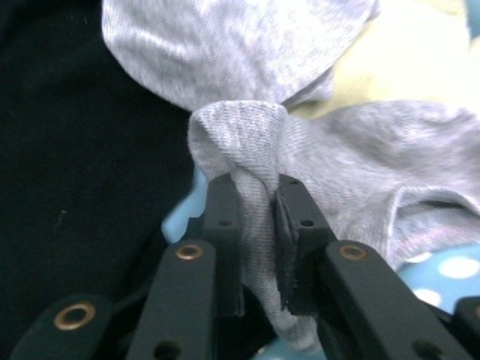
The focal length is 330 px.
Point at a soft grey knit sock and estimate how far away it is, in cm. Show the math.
Location: (209, 51)
Edges: (114, 54), (341, 54)
Size in pixels = 341 - 114 = 227 px
Physical size: about 8.0 cm
Distance = focal length * physical size / size in pixels = 330 * 8.0 / 227 = 11.6 cm
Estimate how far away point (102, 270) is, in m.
0.128
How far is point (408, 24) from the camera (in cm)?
14.6
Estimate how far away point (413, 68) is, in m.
0.143
